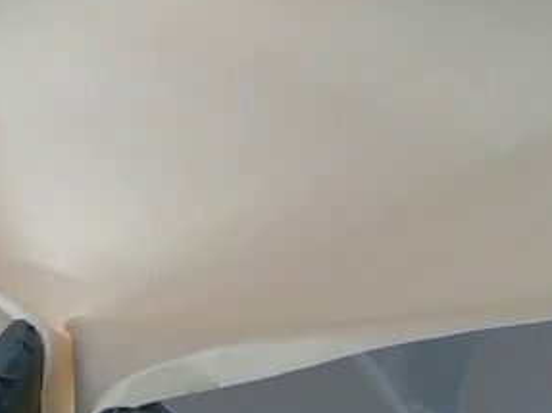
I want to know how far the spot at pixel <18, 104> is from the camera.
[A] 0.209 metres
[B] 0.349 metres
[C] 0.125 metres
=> [A] 0.209 metres
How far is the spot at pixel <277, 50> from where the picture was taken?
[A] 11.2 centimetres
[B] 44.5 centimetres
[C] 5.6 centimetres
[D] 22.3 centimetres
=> [D] 22.3 centimetres
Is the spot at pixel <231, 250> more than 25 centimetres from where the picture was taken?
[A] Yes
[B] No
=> [B] No
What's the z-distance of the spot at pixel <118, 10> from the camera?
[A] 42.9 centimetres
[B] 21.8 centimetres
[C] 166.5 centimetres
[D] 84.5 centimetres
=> [B] 21.8 centimetres
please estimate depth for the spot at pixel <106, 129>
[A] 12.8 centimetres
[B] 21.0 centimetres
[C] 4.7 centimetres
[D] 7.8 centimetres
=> [B] 21.0 centimetres
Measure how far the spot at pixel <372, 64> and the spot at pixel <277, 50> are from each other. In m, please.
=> 0.024 metres
